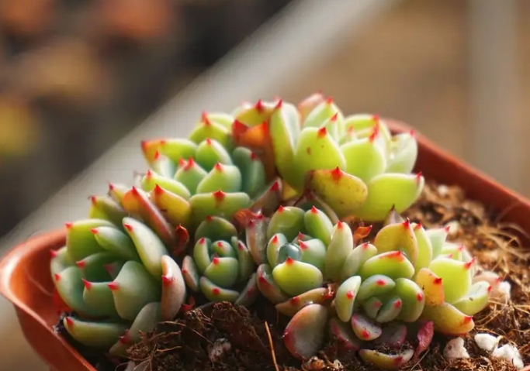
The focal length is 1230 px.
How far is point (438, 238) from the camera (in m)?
0.216
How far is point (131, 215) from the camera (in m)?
0.218
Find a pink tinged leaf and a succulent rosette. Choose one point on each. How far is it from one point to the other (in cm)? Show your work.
Pink tinged leaf: at (389, 195), depth ≈ 22.0 cm
Succulent rosette: at (334, 155), depth ≈ 21.8 cm
Offset in the image plane ≈ 1.2 cm
Depth offset = 22.0 - 21.8 = 0.2 cm
Distance = sqrt(offset in the image plane^2 + depth offset^2) = sqrt(1.2^2 + 0.2^2) = 1.2 cm
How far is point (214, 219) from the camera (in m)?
0.215
